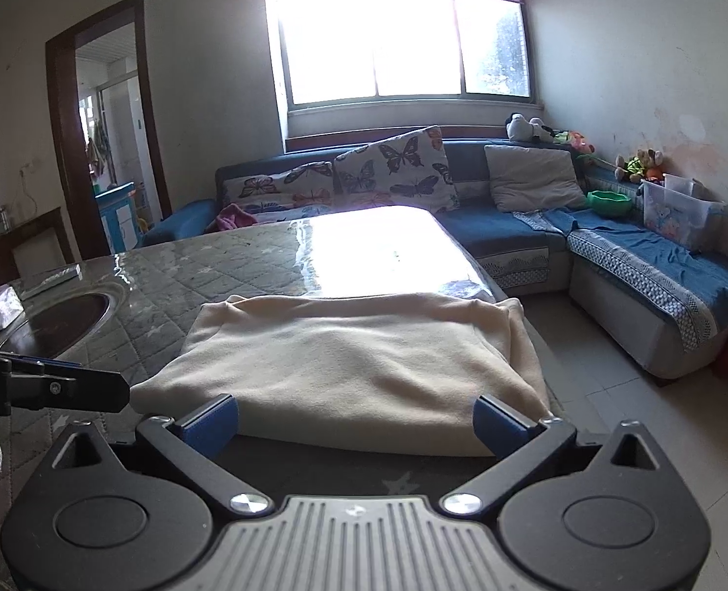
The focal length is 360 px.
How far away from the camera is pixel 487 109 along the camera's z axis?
2.485m

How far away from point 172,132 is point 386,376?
7.264ft

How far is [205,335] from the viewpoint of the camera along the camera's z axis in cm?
29.6

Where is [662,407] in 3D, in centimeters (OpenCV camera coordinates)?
(104.0, 37.4, 89.3)

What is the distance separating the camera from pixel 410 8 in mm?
2154

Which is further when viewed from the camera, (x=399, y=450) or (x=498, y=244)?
(x=498, y=244)

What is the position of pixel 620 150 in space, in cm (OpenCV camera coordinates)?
(162.5, -93.8, 174.3)

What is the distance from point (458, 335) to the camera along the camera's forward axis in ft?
0.878

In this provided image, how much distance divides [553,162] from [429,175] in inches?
31.45

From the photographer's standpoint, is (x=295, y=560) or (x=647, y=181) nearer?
(x=295, y=560)

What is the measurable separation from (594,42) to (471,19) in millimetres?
1067

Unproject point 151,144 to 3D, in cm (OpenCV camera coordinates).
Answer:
(-129.9, -94.5, 181.6)

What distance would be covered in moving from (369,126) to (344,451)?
104.32 inches

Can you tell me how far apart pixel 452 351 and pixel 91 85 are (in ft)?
13.917

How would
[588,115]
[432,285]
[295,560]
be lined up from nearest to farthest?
[295,560] < [432,285] < [588,115]

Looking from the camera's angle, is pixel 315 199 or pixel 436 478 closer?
pixel 436 478

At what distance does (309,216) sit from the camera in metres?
1.722

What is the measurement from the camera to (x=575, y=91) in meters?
1.988

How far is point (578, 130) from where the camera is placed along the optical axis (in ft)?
6.911

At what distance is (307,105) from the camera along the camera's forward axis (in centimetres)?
244.1

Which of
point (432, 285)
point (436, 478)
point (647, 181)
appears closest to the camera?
point (436, 478)

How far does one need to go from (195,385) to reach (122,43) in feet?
13.656

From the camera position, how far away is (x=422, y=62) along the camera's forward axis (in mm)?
2397
